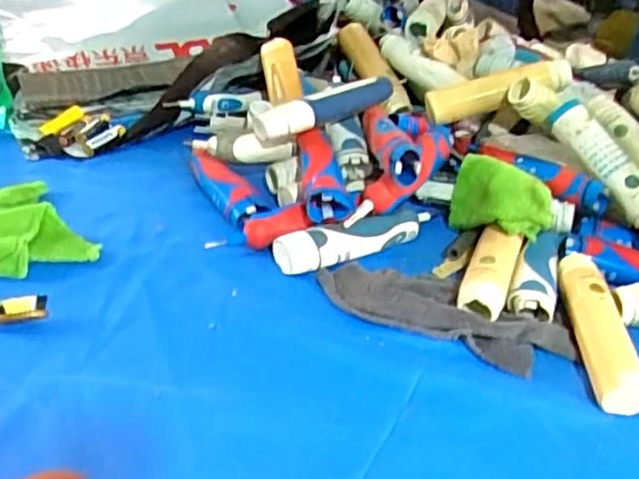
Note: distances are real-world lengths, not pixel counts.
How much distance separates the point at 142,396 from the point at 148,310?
3.10 inches

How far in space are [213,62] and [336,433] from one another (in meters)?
0.47

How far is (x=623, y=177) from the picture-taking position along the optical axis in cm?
55.5

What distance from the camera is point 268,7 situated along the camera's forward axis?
0.90 m

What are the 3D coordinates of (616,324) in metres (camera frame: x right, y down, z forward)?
(0.206, 0.059, 0.453)

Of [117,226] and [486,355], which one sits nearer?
[486,355]

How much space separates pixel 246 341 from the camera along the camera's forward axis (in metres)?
0.45

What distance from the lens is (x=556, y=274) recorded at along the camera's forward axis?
1.709 feet

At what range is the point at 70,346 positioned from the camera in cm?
44.4

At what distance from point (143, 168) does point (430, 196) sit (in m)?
0.27

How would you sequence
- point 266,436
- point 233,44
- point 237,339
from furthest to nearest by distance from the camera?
point 233,44 → point 237,339 → point 266,436

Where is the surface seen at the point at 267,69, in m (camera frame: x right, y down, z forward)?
(-0.055, -0.180, 0.707)

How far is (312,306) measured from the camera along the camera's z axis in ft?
1.59

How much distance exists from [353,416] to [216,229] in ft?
0.70

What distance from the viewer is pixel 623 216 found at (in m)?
0.56

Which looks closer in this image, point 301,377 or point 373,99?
point 301,377

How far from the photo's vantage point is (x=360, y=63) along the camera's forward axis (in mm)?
748

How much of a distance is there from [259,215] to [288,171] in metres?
0.07

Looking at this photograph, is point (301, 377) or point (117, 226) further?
point (117, 226)

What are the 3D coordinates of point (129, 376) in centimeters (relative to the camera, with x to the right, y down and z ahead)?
(-12.1, 8.7, 42.8)

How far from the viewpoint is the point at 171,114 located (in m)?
0.69

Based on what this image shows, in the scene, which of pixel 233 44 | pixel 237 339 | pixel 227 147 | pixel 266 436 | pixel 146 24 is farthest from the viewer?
pixel 146 24

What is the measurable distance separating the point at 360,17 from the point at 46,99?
35.7 cm
